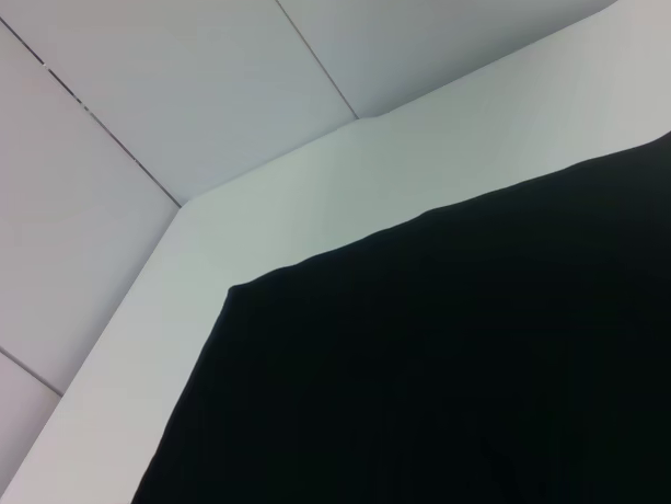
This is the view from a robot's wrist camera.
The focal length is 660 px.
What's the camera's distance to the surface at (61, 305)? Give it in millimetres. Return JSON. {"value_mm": 974}
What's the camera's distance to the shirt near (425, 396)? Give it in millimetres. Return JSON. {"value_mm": 503}
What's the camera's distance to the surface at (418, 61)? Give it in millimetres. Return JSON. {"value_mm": 900}
